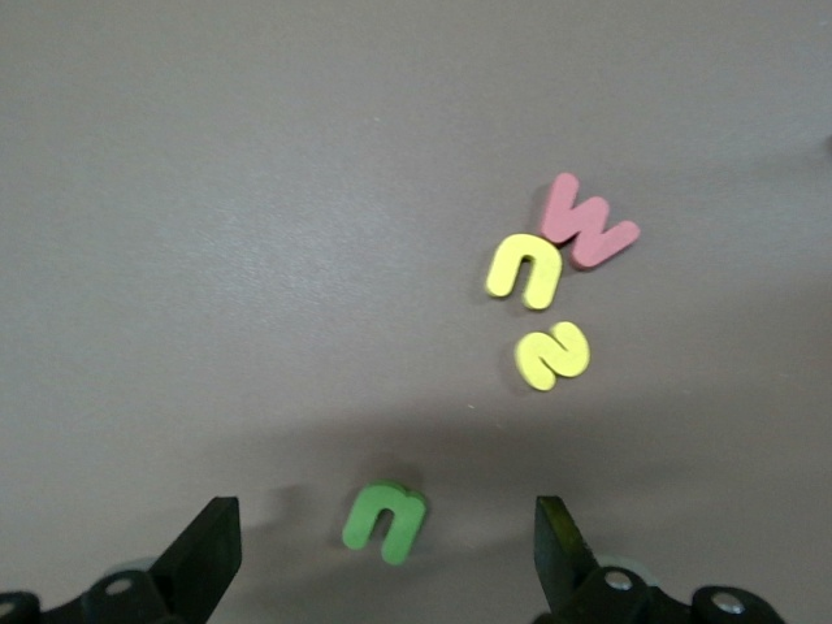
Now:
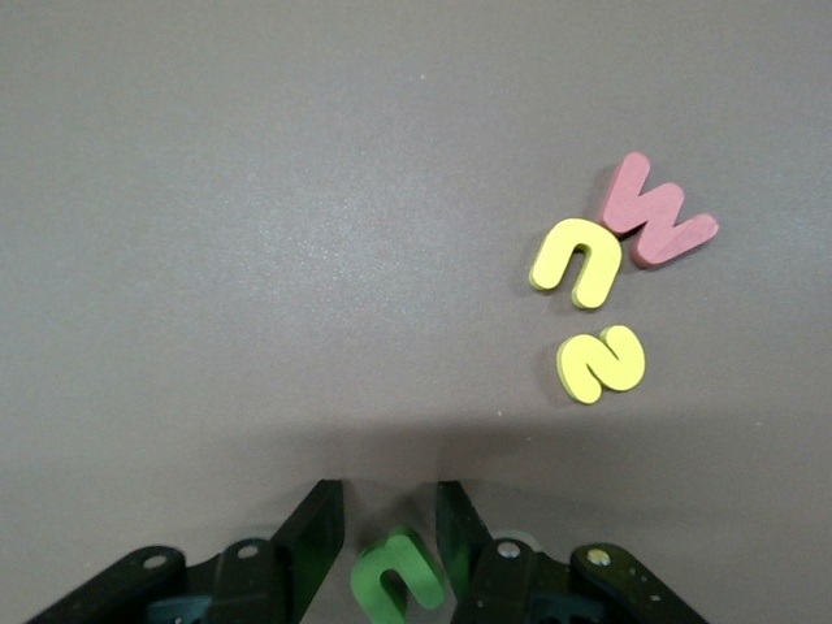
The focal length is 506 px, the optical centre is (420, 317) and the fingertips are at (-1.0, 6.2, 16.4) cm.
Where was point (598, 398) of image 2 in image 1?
[553, 385]
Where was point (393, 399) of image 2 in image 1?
[377, 404]
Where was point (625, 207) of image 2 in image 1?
[561, 220]
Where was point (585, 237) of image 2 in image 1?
[529, 249]
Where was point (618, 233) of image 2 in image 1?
[556, 243]
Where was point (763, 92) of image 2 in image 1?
[666, 112]
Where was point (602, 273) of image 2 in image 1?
[546, 279]
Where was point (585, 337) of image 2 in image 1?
[537, 334]
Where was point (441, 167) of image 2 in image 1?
[400, 197]
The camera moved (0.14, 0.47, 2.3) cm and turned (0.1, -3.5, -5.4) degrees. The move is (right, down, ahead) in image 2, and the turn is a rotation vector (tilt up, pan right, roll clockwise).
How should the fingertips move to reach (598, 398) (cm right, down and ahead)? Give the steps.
In image 1: (553, 385)
Lens distortion: small
With the camera's turn undone = (553, 385) rotated by (-0.1, 3.5, 5.4) degrees = (579, 401)
Shift in x = 579 − 598 = -19 px
Pixels from centre = 579 − 420 = 159 px
Depth = (focal length × move right − pixels from centre × move ahead) ÷ shift = (506 × 0.14 − 159 × 2.3) ÷ (-19) = (70.84 − 365.7) ÷ (-19) = -294.86 ÷ (-19) = 15.5 cm
Right of the camera = (x − centre x) × depth ÷ focal length = (598 − 420) × 15.5 ÷ 506 = 5.5 cm
Down from the camera = (y − centre y) × depth ÷ focal length = (398 − 317) × 15.5 ÷ 506 = 2.5 cm
Offset = (right, down, depth) − fingertips = (5.5, 2.5, 15.5) − (-1.0, 6.2, 16.4) = (6.5, -3.7, -0.9) cm
Is that point where the fingertips would close? no
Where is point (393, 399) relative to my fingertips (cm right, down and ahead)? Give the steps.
In image 1: (377, 404)
Lens distortion: small
With the camera's turn undone = (377, 404) rotated by (-0.1, 3.5, 5.4) degrees = (400, 402)
Shift in x = 400 − 393 = 7 px, too small to triangulate
Estimated depth ≈ 15.7 cm
Right of the camera = (x − centre x) × depth ÷ focal length = (393 − 420) × 15.7 ÷ 506 = -0.8 cm
Down from the camera = (y − centre y) × depth ÷ focal length = (399 − 317) × 15.7 ÷ 506 = 2.5 cm
Offset = (right, down, depth) − fingertips = (-0.8, 2.5, 15.7) − (-1.0, 6.2, 16.4) = (0.2, -3.7, -0.7) cm
Is that point where the fingertips would close? no
